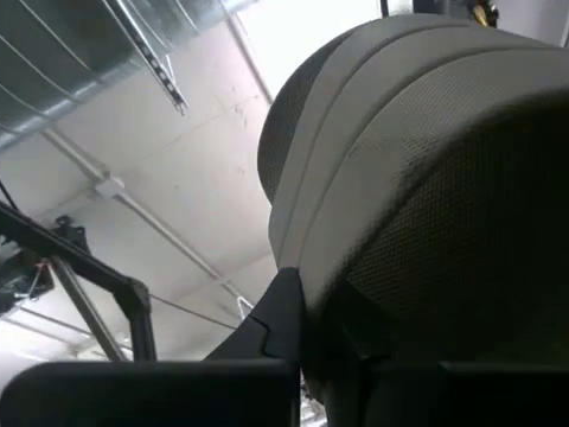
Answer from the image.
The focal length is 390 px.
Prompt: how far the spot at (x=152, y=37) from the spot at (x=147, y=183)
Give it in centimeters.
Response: 90.4 cm

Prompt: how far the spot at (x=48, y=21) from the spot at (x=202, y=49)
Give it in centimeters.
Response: 68.4 cm

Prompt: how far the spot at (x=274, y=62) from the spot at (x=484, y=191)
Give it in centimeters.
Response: 166.3 cm

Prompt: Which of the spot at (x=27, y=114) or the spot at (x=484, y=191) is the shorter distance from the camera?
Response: the spot at (x=484, y=191)

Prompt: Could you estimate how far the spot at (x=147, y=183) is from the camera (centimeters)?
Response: 180.7 cm

